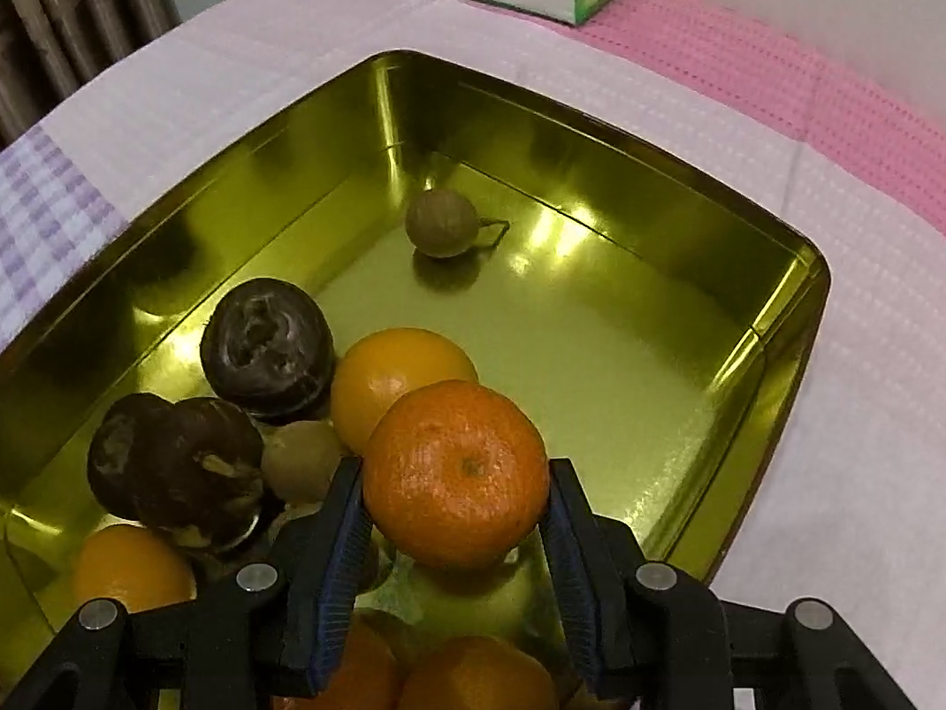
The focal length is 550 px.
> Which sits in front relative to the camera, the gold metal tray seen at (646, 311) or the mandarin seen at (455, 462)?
The mandarin, by the look of it.
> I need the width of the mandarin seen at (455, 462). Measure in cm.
Around 3.6 centimetres, I'd say.
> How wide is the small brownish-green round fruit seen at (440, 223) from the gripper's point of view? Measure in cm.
Around 2.4 centimetres, I'd say.
